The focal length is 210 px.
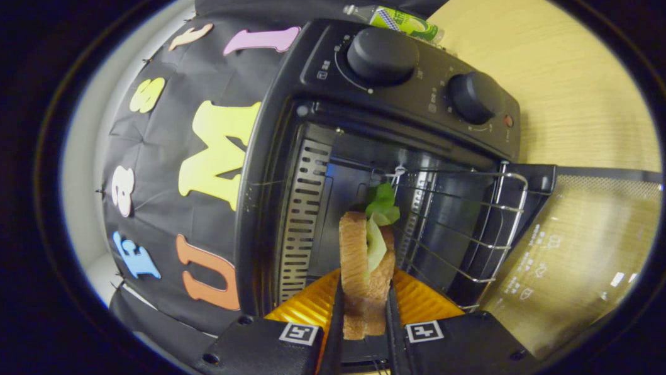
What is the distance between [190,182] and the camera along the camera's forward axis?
1.933ft

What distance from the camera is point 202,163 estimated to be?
0.584 meters

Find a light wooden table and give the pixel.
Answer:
(555, 66)

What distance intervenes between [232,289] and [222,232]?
0.247 m

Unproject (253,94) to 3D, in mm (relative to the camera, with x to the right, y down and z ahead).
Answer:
(-267, -337, 562)

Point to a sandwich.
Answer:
[366,262]

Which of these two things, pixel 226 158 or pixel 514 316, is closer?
pixel 514 316

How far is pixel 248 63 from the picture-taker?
1.804 ft

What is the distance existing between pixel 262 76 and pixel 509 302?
80.6cm

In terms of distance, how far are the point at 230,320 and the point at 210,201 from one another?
56.4 cm

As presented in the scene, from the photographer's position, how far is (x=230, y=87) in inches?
22.38

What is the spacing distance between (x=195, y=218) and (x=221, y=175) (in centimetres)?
20.6

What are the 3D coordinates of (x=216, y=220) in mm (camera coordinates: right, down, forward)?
(-382, 116, 585)

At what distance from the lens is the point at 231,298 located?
593 mm

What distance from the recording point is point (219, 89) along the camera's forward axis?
0.573 m

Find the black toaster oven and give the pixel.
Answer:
(308, 85)

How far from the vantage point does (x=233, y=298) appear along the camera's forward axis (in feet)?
1.947

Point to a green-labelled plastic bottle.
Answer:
[403,22]

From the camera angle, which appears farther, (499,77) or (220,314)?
(220,314)

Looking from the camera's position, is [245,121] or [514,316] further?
[245,121]

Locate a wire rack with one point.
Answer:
(460, 224)

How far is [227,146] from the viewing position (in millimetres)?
576
